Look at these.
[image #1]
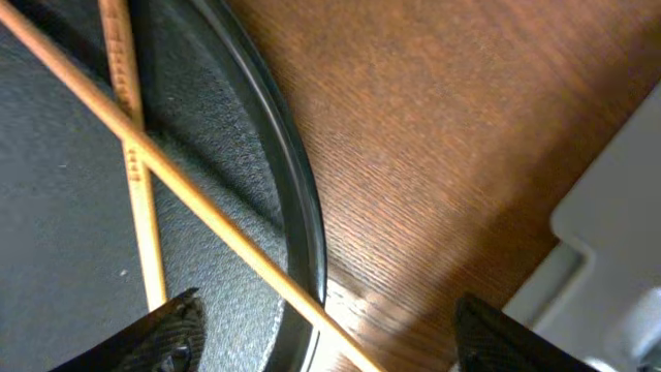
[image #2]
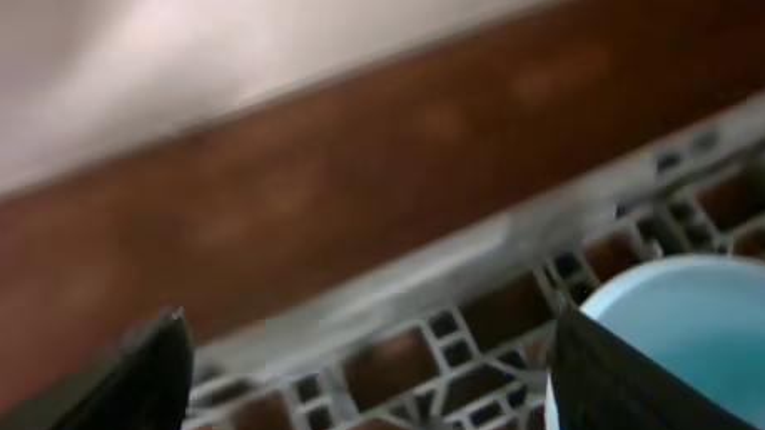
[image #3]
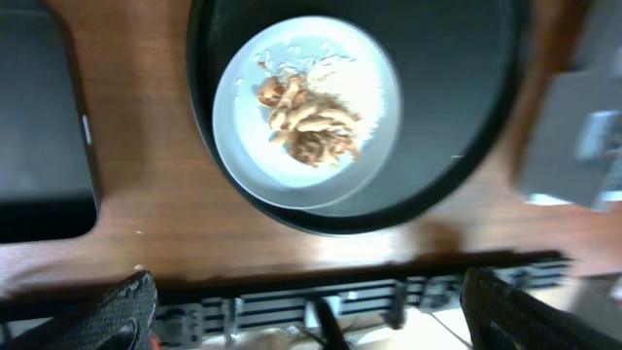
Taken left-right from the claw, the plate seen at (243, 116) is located 6 centimetres to the left.
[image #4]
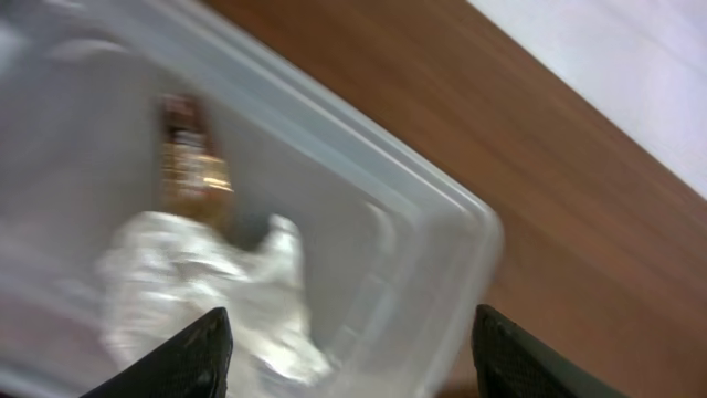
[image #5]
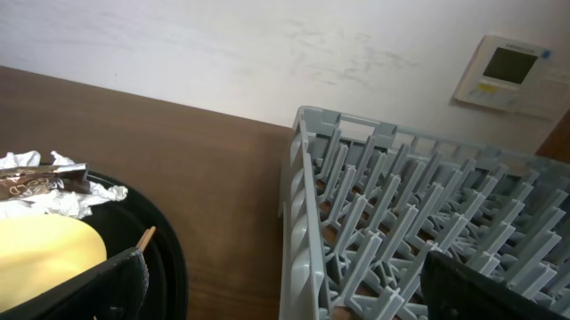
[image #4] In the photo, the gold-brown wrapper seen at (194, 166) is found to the left of the gripper.
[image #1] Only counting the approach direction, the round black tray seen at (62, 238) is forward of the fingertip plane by 5 centimetres.
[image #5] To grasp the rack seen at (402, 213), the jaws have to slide right.
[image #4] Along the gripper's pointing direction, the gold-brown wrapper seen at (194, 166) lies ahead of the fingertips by 16 centimetres.
